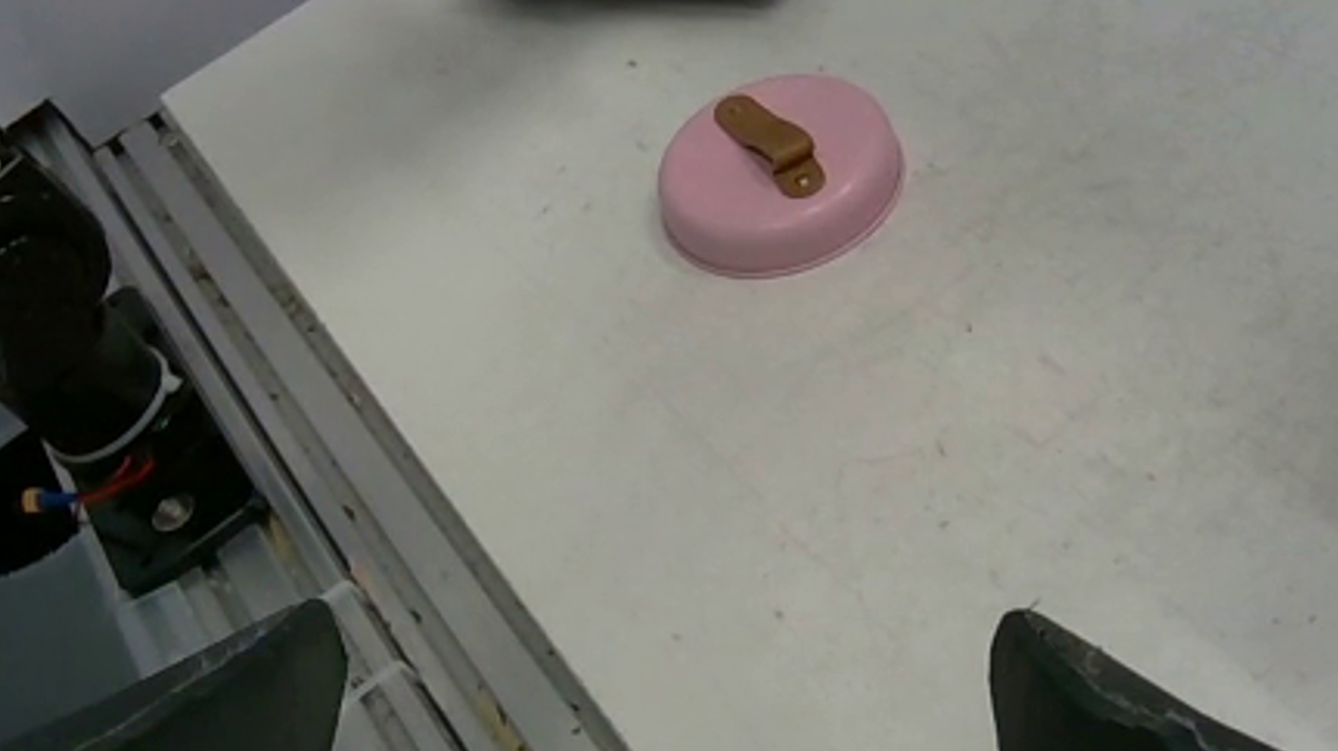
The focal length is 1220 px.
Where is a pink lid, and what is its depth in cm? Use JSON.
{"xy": [771, 209], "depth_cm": 50.9}
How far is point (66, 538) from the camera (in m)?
0.551
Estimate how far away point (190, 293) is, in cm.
64.8
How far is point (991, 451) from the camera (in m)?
0.441
